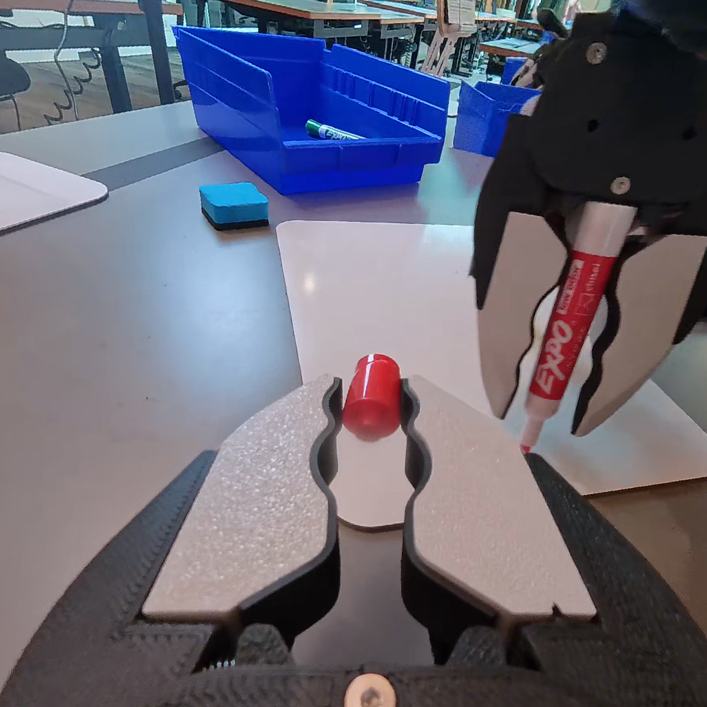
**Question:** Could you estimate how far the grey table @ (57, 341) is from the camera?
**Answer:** 0.257 metres

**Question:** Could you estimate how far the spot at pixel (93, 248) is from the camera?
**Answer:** 0.347 metres

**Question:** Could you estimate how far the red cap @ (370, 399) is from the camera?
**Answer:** 0.125 metres

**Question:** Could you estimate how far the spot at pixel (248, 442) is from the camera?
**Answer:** 0.096 metres

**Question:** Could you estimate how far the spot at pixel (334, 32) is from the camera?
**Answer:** 3.330 metres

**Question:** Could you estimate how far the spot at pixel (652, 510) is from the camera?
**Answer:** 0.195 metres

